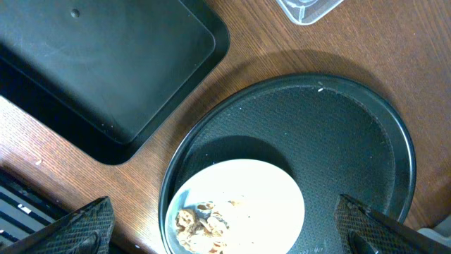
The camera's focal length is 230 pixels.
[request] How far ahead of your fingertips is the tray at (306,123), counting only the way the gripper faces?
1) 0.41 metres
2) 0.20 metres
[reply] 2
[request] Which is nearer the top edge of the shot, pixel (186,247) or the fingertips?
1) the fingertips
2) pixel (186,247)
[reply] 1
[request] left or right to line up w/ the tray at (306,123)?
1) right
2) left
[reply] 1
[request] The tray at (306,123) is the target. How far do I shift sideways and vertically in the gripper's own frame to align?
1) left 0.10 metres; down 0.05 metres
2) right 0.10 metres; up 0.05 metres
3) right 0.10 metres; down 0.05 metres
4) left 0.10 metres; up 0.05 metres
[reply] 3
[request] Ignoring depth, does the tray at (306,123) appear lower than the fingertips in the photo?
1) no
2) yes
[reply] 1
